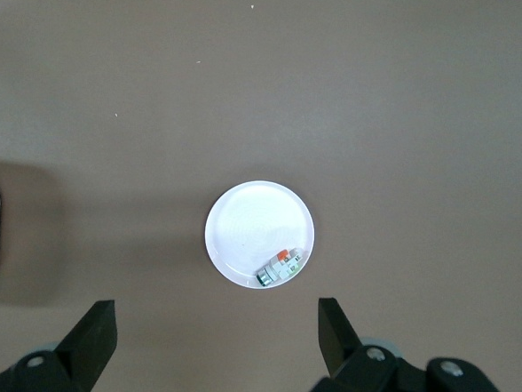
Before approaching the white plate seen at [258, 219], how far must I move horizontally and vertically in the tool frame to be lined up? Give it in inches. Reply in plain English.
In the gripper's frame, pointing the fingers straight at the white plate seen at [258, 219] calls for a shift of 1.9 in to the right and 2.2 in down.

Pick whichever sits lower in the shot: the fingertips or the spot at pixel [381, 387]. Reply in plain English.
In the shot, the spot at pixel [381, 387] appears lower than the fingertips.

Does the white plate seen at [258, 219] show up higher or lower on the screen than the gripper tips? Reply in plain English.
In the photo, the white plate seen at [258, 219] appears higher than the gripper tips.

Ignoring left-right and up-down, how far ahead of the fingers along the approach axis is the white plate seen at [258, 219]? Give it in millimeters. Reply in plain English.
The remaining forward travel before the fingers are even with the white plate seen at [258, 219] is 423 mm.

